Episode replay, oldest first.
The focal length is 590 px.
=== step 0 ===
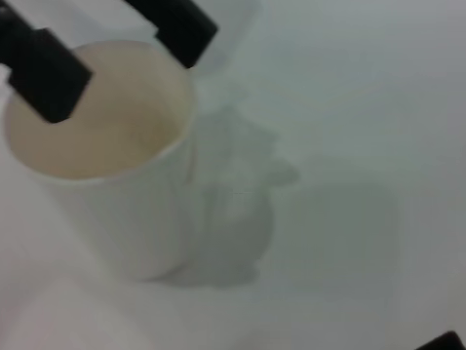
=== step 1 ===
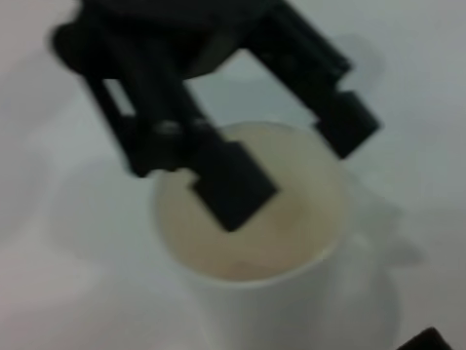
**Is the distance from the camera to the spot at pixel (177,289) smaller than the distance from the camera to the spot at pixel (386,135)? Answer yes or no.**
yes

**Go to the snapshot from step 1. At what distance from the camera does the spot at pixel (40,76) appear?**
It's about 403 mm away.

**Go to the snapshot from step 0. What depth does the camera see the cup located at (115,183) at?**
Around 197 mm.

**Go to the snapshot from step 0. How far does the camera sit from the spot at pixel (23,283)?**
It's roughly 276 mm from the lens.

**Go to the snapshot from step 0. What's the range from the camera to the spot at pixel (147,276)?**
It's 263 mm away.

